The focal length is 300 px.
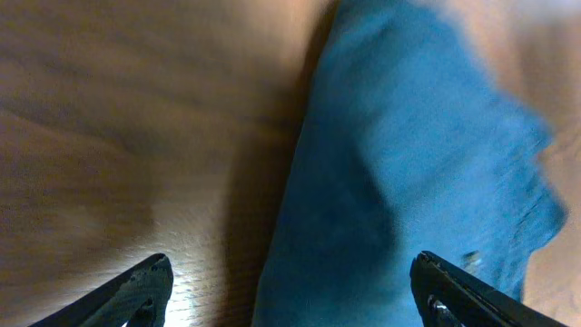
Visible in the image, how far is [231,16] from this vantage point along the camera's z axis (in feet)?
0.404

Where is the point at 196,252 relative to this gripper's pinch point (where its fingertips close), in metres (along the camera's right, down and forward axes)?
(-0.038, 0.002, 0.023)

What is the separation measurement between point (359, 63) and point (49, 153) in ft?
0.446

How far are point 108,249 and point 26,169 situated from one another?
35 millimetres

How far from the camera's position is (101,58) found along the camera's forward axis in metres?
0.098

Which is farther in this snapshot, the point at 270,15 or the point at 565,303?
the point at 565,303

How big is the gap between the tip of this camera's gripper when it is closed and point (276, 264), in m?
0.036

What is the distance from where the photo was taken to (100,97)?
9.9 cm

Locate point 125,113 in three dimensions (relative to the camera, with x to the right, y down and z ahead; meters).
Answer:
(-0.059, -0.018, 0.103)

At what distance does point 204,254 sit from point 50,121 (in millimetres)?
71

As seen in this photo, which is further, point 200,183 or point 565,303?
point 565,303

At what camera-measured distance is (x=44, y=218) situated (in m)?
0.092

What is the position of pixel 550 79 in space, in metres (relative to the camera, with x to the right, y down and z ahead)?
(0.294, -0.097, 0.334)

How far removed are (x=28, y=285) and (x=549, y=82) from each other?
464 millimetres

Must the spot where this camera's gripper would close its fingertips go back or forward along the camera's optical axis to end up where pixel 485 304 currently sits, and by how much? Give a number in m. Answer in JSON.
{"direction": "back", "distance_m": 0.031}

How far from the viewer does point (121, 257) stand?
0.104 m

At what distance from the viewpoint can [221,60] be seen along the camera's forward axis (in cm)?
12.1

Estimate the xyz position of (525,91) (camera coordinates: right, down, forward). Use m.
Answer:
(0.234, -0.073, 0.294)

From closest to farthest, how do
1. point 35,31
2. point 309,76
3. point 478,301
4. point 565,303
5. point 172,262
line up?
point 478,301 → point 35,31 → point 172,262 → point 309,76 → point 565,303

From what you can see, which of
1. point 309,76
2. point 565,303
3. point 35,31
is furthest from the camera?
point 565,303

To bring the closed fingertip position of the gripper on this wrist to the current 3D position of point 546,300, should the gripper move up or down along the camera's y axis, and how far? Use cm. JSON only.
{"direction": "down", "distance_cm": 13.0}

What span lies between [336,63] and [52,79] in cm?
11.4

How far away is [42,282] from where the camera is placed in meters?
0.092

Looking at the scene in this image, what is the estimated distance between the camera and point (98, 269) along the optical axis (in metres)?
0.100

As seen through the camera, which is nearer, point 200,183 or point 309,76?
point 200,183

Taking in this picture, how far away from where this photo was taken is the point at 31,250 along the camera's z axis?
90 millimetres
